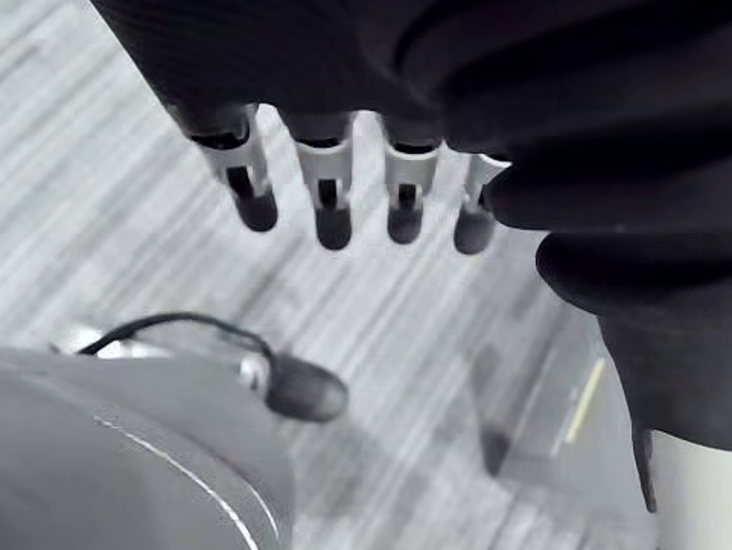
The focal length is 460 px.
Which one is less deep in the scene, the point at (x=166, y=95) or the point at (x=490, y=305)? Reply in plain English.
That would be the point at (x=166, y=95).
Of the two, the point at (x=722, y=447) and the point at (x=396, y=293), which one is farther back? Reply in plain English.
Looks like the point at (x=396, y=293).
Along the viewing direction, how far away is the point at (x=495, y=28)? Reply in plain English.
Maybe 5.5 centimetres.
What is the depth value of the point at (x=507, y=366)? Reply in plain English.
The point at (x=507, y=366) sits about 59.1 centimetres away.
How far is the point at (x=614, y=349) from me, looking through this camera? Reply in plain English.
Roughly 7.3 centimetres from the viewpoint.
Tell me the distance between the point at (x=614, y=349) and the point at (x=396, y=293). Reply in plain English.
Best guess: 52.7 centimetres.
